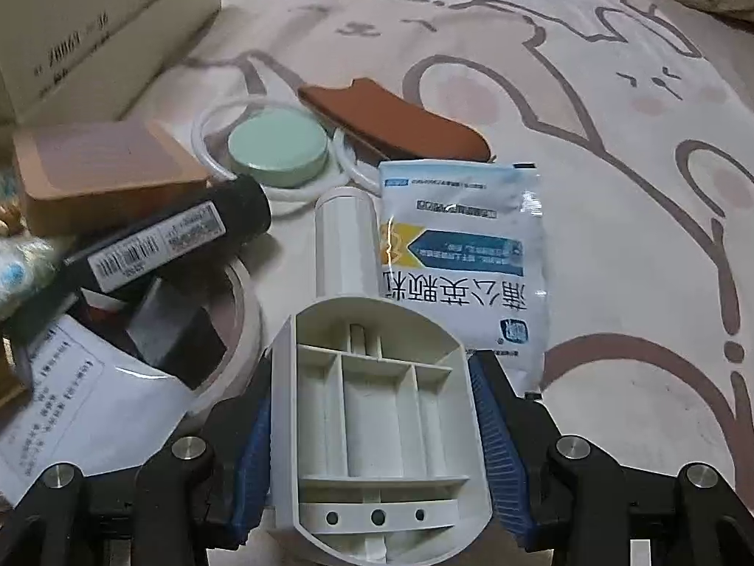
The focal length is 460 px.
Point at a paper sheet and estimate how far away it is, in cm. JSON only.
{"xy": [99, 412], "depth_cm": 10.3}
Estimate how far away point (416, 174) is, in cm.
18.3
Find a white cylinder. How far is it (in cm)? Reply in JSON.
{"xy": [345, 215], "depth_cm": 13.9}
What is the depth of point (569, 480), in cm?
6.8
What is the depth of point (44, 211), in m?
0.118
